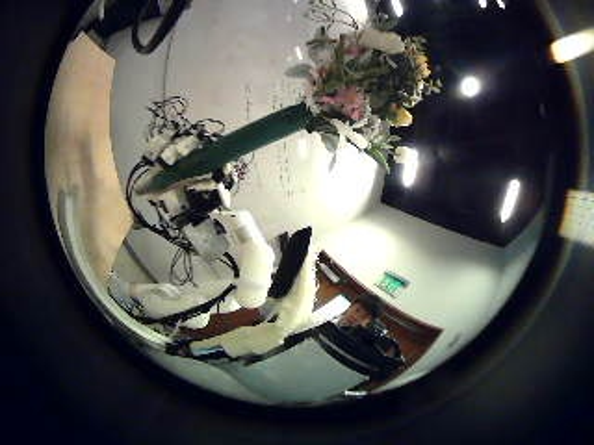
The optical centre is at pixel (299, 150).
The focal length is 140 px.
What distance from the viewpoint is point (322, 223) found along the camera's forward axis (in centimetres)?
158.7

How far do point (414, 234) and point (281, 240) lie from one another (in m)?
1.698

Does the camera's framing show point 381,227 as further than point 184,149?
Yes

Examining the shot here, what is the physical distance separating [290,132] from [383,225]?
2.186m

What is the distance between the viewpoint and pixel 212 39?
2.495 ft

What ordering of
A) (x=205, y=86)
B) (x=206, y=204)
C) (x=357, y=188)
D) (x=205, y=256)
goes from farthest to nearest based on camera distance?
1. (x=357, y=188)
2. (x=205, y=86)
3. (x=206, y=204)
4. (x=205, y=256)

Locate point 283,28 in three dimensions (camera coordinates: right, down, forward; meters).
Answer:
(-0.146, -1.108, 1.012)

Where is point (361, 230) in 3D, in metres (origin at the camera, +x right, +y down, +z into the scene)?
(0.841, 1.095, 1.648)

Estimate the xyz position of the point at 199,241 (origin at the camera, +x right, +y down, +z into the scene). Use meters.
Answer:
(-0.111, 0.102, 0.116)

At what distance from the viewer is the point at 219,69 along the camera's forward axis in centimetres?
84.6

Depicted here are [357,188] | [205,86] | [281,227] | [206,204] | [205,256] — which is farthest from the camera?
[357,188]

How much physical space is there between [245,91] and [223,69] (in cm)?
24.2

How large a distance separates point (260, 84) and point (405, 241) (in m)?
2.309

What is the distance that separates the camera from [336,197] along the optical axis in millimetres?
1642

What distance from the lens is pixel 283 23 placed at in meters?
1.000

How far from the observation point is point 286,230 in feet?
4.423

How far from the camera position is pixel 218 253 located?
13.7 cm

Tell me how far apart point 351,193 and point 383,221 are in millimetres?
693

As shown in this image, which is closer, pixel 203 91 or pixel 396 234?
pixel 203 91

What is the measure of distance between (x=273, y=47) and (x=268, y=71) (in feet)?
0.785

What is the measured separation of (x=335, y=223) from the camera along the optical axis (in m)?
1.700

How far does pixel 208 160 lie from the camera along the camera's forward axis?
0.139 m

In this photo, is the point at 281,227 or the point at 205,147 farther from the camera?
the point at 281,227
